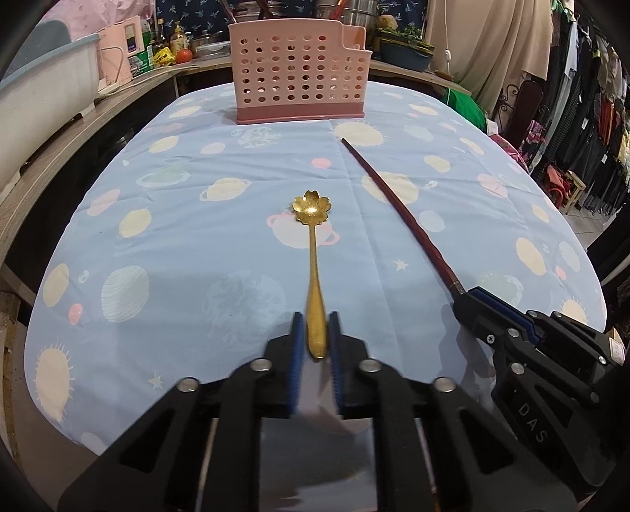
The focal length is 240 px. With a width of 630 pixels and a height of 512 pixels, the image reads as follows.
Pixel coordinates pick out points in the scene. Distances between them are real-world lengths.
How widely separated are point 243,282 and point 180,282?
0.043m

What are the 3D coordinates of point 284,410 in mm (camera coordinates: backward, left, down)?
(-66, 10, 50)

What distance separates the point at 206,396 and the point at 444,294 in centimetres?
14.6

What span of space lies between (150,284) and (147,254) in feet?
0.091

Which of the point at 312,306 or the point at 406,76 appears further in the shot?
the point at 406,76

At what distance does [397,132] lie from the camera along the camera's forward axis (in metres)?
0.284

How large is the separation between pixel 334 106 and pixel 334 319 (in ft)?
0.959

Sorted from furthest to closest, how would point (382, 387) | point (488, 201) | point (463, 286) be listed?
point (488, 201) > point (463, 286) > point (382, 387)

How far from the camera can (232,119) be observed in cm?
29.3

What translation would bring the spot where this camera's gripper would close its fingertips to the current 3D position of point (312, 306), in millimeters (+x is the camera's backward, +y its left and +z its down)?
(-1, 2, -7)

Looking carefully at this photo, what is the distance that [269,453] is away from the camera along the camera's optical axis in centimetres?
8.5

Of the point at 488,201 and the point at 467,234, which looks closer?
the point at 467,234

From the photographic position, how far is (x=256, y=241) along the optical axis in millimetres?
161

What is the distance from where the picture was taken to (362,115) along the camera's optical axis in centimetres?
30.7

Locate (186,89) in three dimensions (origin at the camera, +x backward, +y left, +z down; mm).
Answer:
(-647, 477, -611)

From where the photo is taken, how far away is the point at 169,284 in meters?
0.136

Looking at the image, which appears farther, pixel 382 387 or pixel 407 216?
pixel 407 216

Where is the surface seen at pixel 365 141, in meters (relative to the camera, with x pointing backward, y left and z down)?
(-0.259, -0.059, -0.134)

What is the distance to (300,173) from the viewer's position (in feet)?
0.692

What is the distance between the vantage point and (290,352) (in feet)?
0.296

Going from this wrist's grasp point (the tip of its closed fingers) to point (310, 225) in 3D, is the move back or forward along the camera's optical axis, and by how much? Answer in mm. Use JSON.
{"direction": "forward", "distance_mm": 41}

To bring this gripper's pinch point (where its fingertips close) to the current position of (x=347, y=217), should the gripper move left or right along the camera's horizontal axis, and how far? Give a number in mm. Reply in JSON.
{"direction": "right", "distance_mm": 24}

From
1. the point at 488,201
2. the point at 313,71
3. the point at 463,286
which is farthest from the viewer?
the point at 313,71

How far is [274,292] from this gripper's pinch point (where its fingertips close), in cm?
2.8

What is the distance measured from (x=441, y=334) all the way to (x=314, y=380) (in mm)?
79

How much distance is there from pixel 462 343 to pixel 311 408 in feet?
0.316

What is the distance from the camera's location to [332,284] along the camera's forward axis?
5.66 inches
